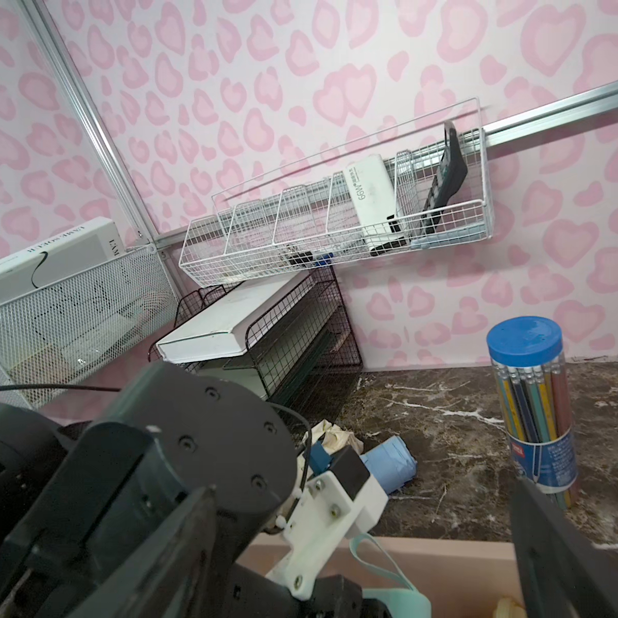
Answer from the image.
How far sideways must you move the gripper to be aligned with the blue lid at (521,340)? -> Right 167 mm
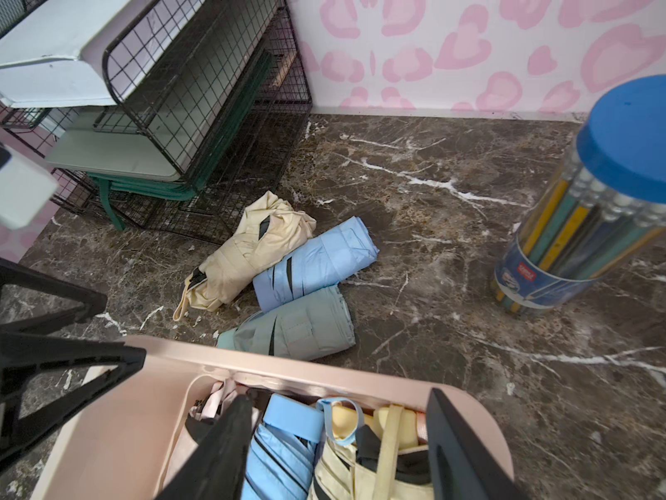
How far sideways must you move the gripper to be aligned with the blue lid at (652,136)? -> Right 150 mm
